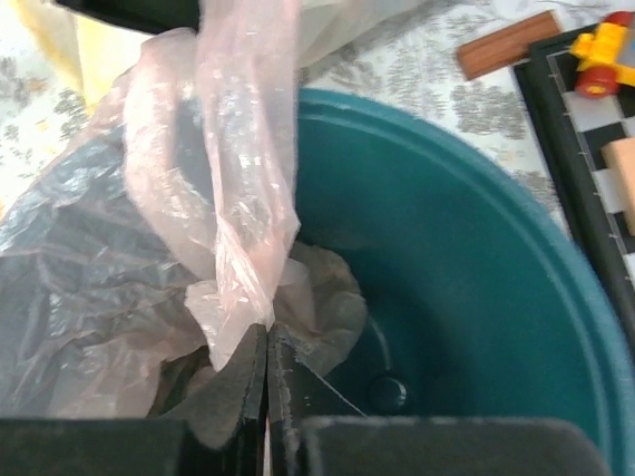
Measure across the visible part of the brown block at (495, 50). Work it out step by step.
True span: about 9.1 cm
Edge pixels: (461, 65), (557, 25)
Span in the image = sqrt((557 - 461)^2 + (65 - 25)^2) = 104 px
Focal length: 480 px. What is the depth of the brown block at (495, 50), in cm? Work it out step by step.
Depth = focal length * true span / span in the image = 480 * 9.1 / 104 = 42.0 cm
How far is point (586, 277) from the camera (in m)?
0.15
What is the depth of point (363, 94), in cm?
45.7
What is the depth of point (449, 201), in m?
0.18
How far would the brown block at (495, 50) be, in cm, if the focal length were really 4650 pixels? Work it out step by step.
Depth = focal length * true span / span in the image = 4650 * 9.1 / 104 = 406.9 cm
